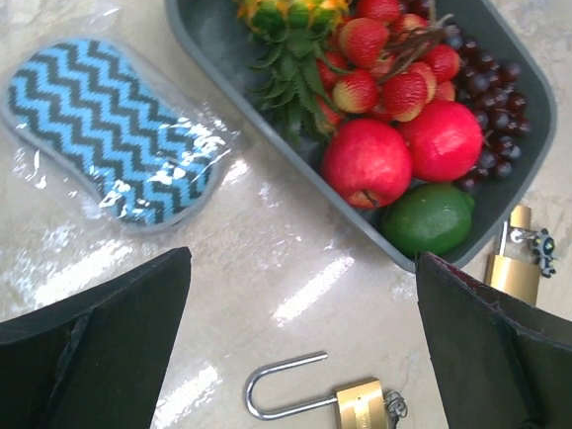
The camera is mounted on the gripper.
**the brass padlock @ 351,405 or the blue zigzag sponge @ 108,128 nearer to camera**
Going with the blue zigzag sponge.

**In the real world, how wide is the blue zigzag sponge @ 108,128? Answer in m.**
Probably around 0.079 m.

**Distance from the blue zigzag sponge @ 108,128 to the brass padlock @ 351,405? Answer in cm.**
Approximately 31.0 cm.

